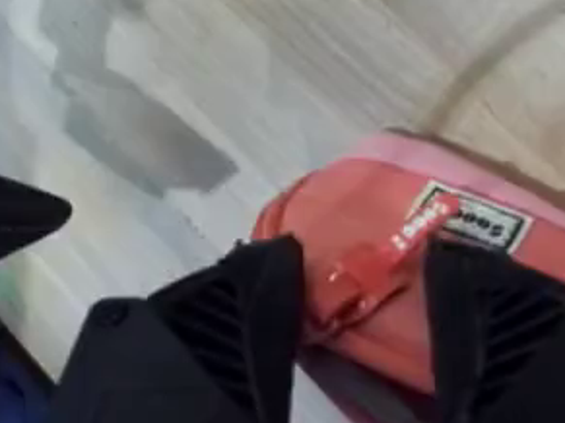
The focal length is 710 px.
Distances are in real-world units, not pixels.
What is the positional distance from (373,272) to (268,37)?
0.124 m

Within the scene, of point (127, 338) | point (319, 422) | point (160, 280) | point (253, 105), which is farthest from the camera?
point (160, 280)

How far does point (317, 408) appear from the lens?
12.95 inches

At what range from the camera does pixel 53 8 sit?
348 mm

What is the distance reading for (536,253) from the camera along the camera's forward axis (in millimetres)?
219

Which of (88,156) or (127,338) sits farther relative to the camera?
(88,156)

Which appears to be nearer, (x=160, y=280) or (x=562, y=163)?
(x=562, y=163)

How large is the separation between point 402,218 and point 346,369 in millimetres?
54

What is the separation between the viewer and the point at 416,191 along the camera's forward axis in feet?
0.776

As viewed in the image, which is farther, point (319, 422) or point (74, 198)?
point (74, 198)

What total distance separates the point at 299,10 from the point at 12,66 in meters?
0.168

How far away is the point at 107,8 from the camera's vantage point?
1.088ft

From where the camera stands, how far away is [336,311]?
0.679 feet

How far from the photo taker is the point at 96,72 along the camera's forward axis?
34.5cm

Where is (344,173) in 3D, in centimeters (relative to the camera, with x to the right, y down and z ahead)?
(2.2, -1.3, 25.0)

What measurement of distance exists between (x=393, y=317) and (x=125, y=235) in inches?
7.55

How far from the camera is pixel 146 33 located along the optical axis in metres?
0.324

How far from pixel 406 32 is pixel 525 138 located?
0.059 m

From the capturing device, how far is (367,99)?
0.906 feet

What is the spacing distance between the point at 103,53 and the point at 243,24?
0.259 feet

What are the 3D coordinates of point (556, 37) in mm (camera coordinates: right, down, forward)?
(94, -60, 234)

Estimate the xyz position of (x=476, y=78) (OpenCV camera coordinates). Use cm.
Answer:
(7.1, -4.8, 25.2)

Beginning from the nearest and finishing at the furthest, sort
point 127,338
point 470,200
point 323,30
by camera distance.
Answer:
point 127,338 < point 470,200 < point 323,30
